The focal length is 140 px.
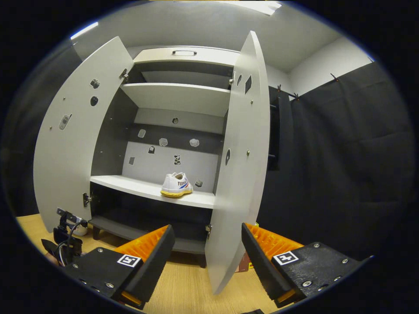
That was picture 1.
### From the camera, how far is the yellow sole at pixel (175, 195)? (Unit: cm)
40.9 cm.

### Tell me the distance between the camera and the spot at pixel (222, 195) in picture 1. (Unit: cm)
31.9 cm.

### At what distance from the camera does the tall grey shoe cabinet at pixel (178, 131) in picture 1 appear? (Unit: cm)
70.9 cm.

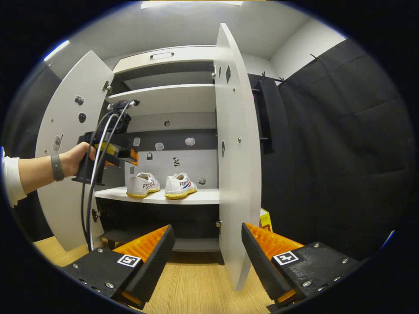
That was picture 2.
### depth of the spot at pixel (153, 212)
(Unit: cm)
59.0 cm.

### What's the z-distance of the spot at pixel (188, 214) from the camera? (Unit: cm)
60.3 cm.

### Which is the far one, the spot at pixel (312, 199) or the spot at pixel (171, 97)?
The spot at pixel (312, 199).

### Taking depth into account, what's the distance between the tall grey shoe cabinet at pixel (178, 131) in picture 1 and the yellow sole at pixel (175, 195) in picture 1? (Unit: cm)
42.0 cm.

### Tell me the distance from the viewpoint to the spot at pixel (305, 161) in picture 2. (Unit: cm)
92.2 cm.

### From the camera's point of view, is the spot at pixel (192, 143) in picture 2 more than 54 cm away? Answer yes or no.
Yes.

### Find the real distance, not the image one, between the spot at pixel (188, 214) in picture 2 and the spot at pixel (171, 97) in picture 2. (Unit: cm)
61.4 cm.

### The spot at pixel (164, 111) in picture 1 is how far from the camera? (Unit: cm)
71.3 cm.

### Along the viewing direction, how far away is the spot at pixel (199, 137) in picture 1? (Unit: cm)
71.5 cm.

